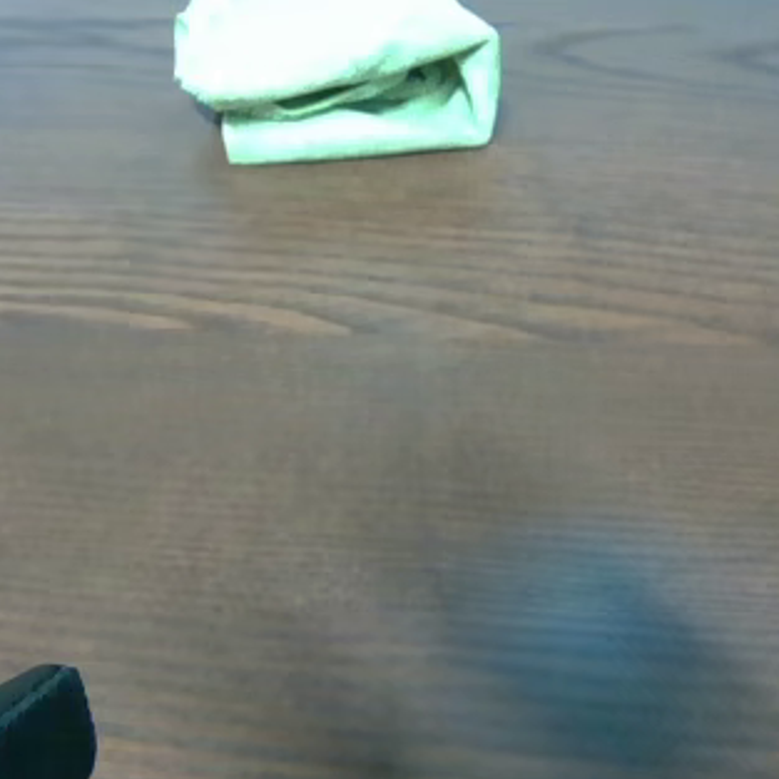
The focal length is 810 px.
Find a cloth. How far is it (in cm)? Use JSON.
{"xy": [339, 63], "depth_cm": 36.0}
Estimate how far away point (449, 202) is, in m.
0.371
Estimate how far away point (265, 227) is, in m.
0.356
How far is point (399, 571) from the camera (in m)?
0.244
